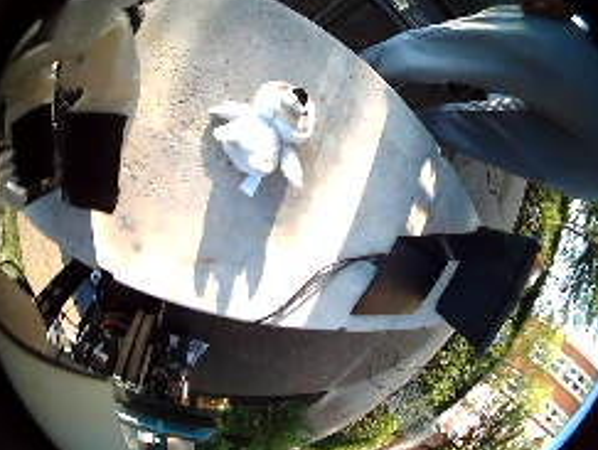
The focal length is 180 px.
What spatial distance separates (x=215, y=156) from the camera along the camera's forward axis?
25.0cm

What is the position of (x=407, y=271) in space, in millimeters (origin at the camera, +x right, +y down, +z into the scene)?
(305, 137, 472)

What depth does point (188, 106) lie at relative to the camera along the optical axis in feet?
0.695

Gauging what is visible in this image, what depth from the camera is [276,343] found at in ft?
3.791

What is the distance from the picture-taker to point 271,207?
1.007 ft

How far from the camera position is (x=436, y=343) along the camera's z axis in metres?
2.489

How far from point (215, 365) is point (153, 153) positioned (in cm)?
148.9

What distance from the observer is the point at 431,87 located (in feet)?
2.959

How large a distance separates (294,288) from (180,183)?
0.291 meters

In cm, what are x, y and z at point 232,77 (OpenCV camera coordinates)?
(-10.1, -21.7, 21.6)

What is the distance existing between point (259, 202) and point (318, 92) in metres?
0.212

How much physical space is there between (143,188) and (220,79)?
20.0 cm

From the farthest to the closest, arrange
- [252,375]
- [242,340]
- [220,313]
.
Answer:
1. [252,375]
2. [242,340]
3. [220,313]

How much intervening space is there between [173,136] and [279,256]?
0.880ft

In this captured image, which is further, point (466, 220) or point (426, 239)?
point (466, 220)

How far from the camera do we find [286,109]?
19.6cm

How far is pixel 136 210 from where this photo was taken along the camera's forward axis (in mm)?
237

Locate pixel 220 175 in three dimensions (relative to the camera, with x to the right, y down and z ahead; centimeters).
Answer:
(-12.0, -7.3, 26.4)

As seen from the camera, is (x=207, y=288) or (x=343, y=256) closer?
(x=207, y=288)

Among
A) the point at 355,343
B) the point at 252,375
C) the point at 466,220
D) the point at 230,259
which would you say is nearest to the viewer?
the point at 230,259

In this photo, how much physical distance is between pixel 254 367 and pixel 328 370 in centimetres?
74.9

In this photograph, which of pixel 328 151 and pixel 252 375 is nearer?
pixel 328 151

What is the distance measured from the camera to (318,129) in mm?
284
